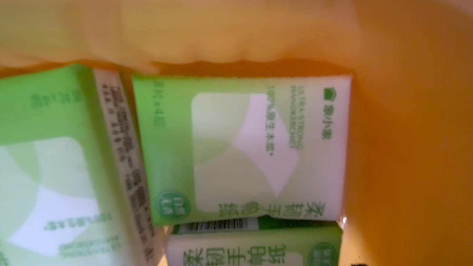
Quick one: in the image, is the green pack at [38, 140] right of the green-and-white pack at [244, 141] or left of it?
left
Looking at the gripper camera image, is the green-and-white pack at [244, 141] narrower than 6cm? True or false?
true
